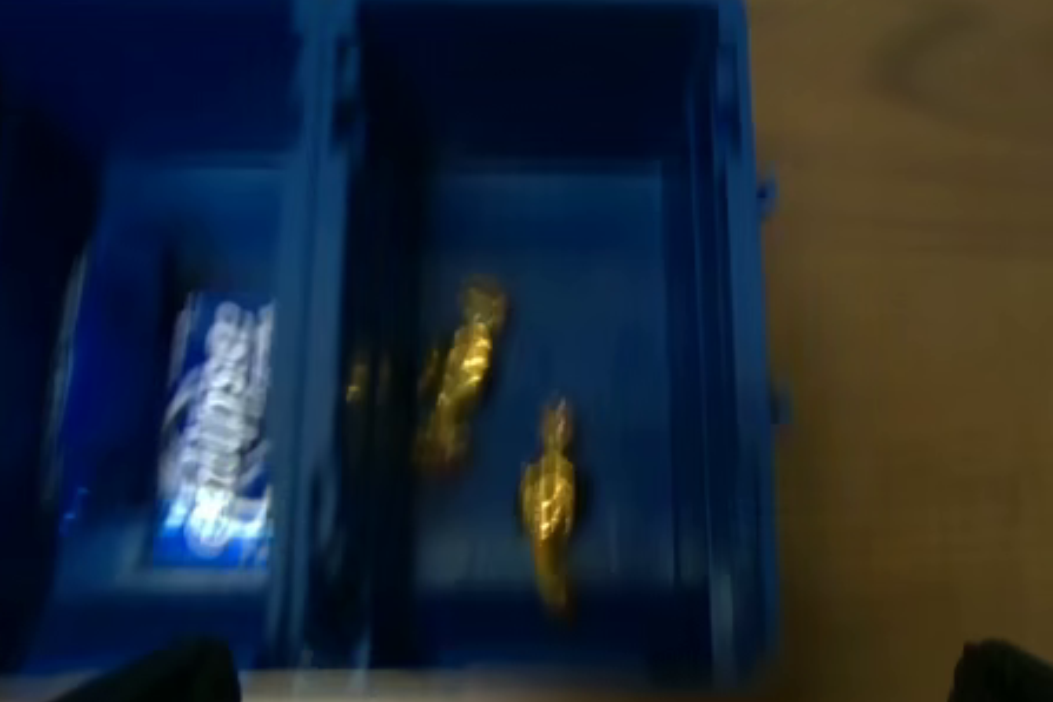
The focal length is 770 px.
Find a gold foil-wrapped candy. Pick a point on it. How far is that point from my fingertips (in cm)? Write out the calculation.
Where the fingertips would meet: pixel (603, 640), depth ≈ 9.9 cm
Gold foil-wrapped candy: pixel (467, 371), depth ≈ 23.7 cm
Forward = object depth - fingertip depth = 23.7 - 9.9 = 13.8 cm
Right of the fingertips ≈ -4.1 cm
Down from the fingertips ≈ -4.0 cm
Total distance = √(forward² + right² + down²) = √(13.8² + (-4.1)² + (-4.0)²) = 14.9 cm
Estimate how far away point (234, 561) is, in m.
0.204
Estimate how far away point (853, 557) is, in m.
0.243
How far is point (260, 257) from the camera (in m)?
0.241
